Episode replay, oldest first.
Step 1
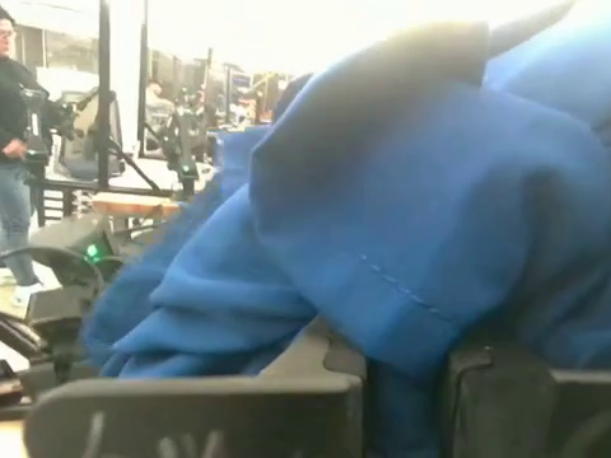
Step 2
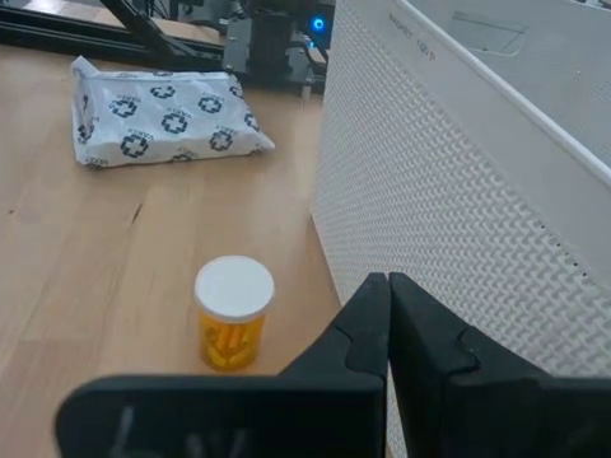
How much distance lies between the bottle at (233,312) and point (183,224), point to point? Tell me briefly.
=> 0.156 meters
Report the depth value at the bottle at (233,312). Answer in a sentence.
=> I'd say 0.230 meters.
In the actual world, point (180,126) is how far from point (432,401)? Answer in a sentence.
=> That's roughly 0.395 meters.
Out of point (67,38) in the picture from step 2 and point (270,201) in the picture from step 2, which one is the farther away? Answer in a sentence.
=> Point (67,38) in the picture from step 2 is further.
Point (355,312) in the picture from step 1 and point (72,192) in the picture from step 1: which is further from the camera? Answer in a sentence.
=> Point (72,192) in the picture from step 1 is the more distant one.
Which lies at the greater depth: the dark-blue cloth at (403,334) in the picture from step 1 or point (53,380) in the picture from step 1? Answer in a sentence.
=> Point (53,380) in the picture from step 1 is the farther one.
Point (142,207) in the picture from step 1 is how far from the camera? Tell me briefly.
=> Roughly 1.779 meters from the viewpoint.
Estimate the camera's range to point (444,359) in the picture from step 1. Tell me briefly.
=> Approximately 0.066 meters.
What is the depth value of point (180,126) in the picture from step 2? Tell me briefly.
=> Depth: 0.411 meters.
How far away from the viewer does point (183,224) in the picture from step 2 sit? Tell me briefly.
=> About 0.363 meters from the camera.
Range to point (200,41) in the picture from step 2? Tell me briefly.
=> Maybe 0.606 meters.
